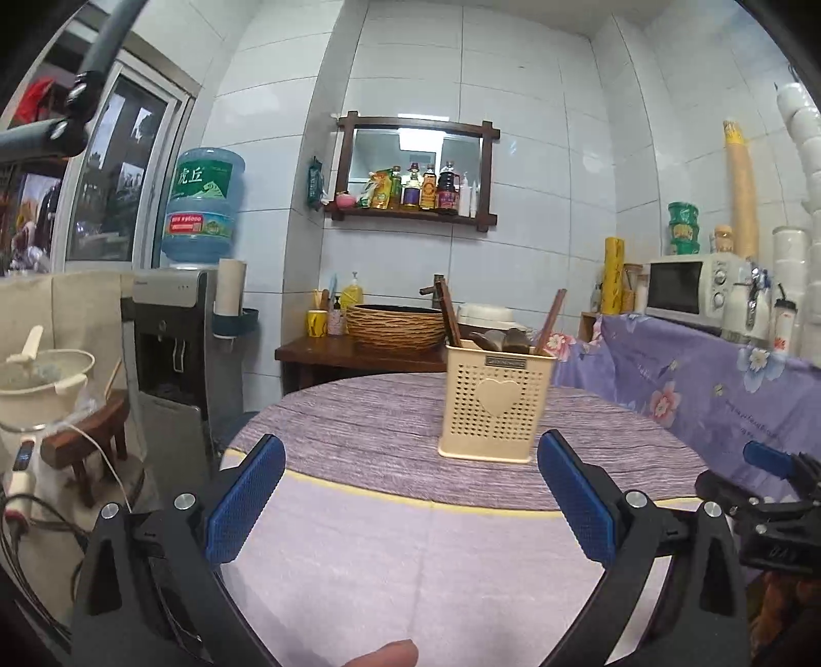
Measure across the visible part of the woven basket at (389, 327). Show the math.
True size ~ 13.9 cm
Edge pixels: (393, 349), (396, 306)
Apparent size = sqrt((396 - 393)**2 + (349 - 306)**2) = 43 px
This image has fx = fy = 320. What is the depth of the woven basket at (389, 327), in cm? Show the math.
Distance from the camera = focal length * true size / apparent size = 320 * 13.9 / 43 = 103.4 cm
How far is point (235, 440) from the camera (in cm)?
38.4
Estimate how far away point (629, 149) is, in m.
1.097
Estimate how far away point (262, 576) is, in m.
0.180
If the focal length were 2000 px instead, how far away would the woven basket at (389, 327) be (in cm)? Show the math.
Distance from the camera = focal length * true size / apparent size = 2000 * 13.9 / 43 = 646.5 cm
